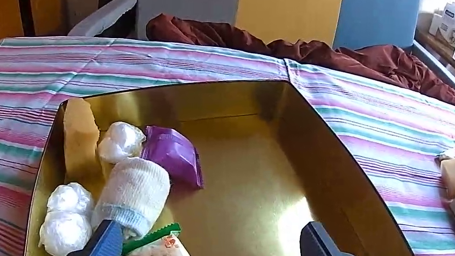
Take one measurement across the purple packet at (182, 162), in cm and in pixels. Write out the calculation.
Physical size ~ 7.6 cm
Edge pixels: (144, 131), (203, 179)
Size in pixels = sqrt((203 - 144)**2 + (179 - 131)**2) = 76 px
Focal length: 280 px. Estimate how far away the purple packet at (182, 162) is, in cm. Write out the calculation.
Distance = focal length * physical size / size in pixels = 280 * 7.6 / 76 = 28.0 cm
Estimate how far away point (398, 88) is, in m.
0.51
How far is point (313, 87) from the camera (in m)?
0.45
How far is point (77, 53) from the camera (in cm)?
49.4
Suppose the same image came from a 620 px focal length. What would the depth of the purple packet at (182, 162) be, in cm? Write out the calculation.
Distance = focal length * physical size / size in pixels = 620 * 7.6 / 76 = 62.0 cm
